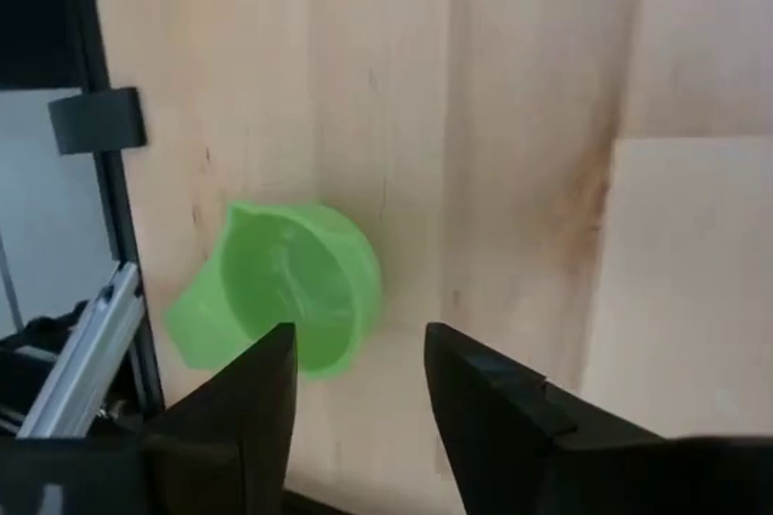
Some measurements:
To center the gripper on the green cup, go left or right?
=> left
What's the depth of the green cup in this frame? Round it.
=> 17 cm
